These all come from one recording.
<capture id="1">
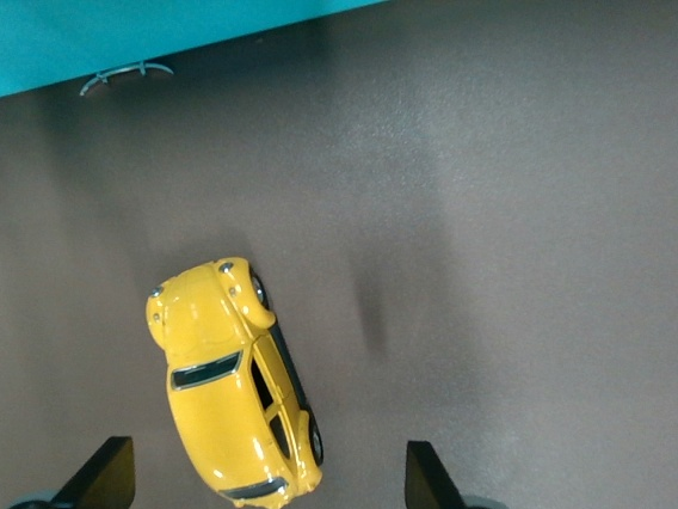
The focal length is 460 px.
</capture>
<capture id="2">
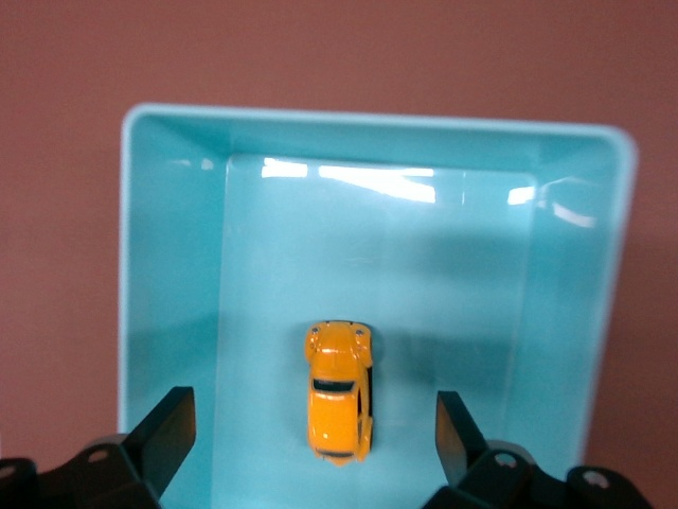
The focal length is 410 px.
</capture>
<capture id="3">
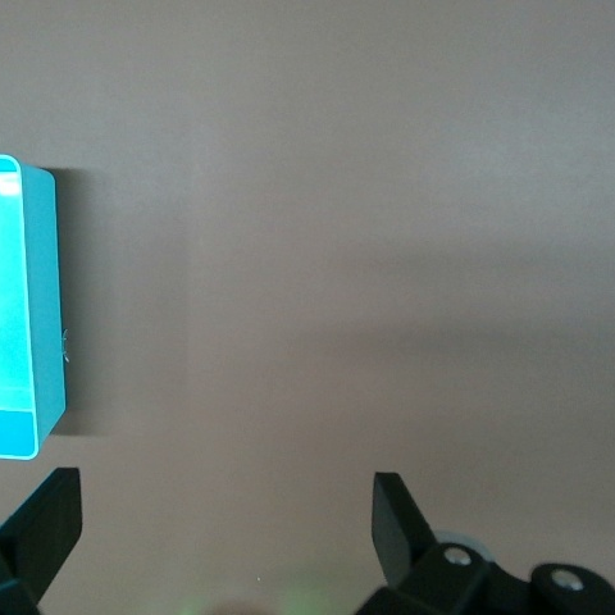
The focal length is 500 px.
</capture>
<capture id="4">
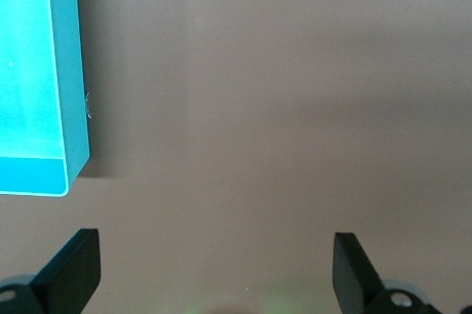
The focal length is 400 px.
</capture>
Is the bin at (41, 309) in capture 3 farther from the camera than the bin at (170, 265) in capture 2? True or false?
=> true
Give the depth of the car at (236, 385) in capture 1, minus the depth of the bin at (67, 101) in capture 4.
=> -365 millimeters
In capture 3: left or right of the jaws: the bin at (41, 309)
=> left
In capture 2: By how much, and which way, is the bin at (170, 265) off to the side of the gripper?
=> left 100 millimeters
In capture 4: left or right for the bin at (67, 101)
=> left
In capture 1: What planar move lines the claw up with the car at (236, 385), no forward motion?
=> left 13 millimeters, up 28 millimeters
